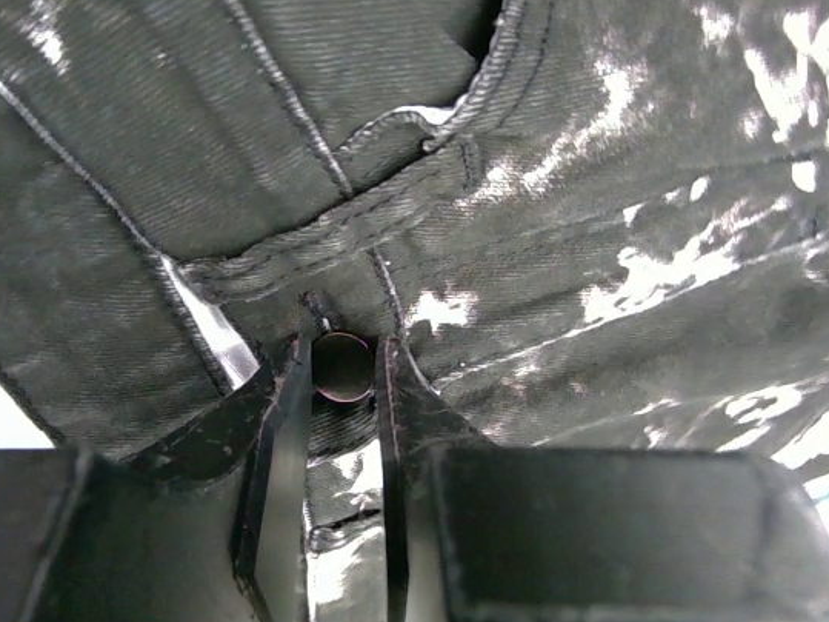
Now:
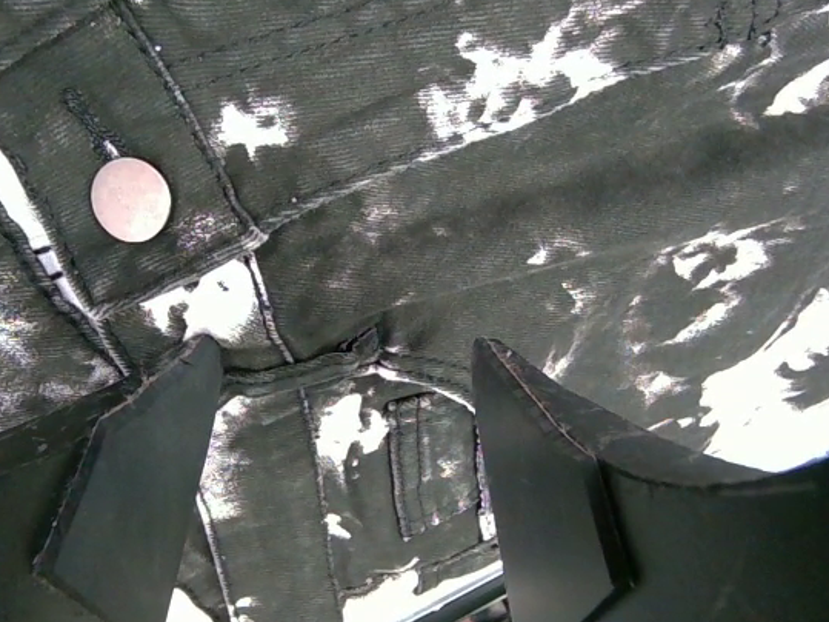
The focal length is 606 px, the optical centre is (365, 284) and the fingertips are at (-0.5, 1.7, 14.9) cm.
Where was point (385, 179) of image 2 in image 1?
[537, 349]
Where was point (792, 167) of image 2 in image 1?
out of view
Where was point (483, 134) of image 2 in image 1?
[620, 315]
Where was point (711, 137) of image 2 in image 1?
[788, 294]
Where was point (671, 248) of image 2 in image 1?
[731, 397]
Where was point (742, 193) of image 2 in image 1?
[801, 361]
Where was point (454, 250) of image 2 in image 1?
[587, 405]
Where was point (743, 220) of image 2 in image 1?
[792, 378]
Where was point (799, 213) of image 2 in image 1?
out of view
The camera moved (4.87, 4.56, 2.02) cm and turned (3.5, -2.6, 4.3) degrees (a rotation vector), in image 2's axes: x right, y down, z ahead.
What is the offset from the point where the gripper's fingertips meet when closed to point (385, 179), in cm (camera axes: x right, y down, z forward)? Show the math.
Same point in image 1: (537, 349)
Lens distortion: small
Without the rotation = (537, 349) rotated by (-3.5, 2.6, -4.3) degrees = (575, 373)
Disparity in y = 373 - 179 = 194 px
Pixels from centre = 373 - 284 = 89 px
Depth = (focal length × move down - pixels from centre × move ahead) / disparity = (606 × 4.56 - 89 × 2.02) / 194 = (2763.36 - 179.78) / 194 = 2583.58 / 194 = 13.3 cm
Right of the camera = (x - centre x) × depth / focal length = (385 - 365) × 13.3 / 606 = 0.4 cm
Down from the camera = (y - centre y) × depth / focal length = (179 - 284) × 13.3 / 606 = -2.3 cm
From the fingertips = (right, down, depth) - fingertips = (0.4, -2.3, 13.3) - (-0.5, 1.7, 14.9) = (0.9, -4.0, -1.6) cm
Between the fingers? no
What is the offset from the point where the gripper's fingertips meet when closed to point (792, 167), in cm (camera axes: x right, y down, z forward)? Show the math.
Same point in image 1: out of view, so can't triangulate
Depth ≈ 17.1 cm
Right of the camera ≈ 12.2 cm
Down from the camera ≈ -3.4 cm
From the fingertips = (right, down, depth) - fingertips = (12.2, -3.4, 17.1) - (-0.5, 1.7, 14.9) = (12.7, -5.1, 2.2) cm
Between the fingers? no
